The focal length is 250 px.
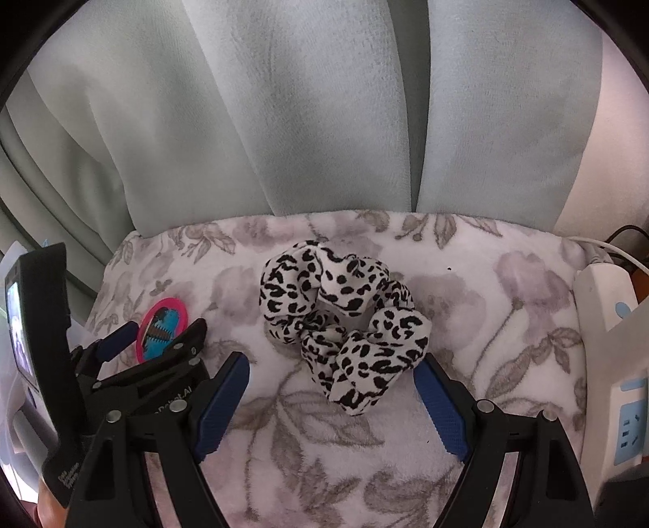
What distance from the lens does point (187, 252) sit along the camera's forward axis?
0.238 m

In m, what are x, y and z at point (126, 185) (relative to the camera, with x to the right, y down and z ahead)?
(-0.223, -0.109, 0.189)

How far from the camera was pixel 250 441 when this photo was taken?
117mm

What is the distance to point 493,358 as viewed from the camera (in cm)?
11.1

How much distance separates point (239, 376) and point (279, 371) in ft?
0.153

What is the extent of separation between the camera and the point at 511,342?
11.2 cm

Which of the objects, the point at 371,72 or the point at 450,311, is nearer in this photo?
the point at 371,72

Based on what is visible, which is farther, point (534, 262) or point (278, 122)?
point (534, 262)

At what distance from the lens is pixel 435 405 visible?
8.2 cm

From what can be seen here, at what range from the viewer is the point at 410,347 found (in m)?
0.099

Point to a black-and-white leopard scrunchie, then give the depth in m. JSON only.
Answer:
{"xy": [341, 321], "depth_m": 0.118}

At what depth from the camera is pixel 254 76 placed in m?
0.082

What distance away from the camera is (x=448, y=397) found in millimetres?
73

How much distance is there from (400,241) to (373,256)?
2.2 centimetres

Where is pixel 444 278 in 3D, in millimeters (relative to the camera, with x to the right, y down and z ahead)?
(74, -4, 147)

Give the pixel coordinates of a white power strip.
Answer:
[609, 317]

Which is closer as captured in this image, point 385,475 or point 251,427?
point 385,475

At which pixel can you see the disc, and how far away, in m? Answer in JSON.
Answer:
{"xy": [162, 321], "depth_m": 0.180}

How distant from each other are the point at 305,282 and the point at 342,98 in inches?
3.58

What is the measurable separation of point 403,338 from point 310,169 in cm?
11.1
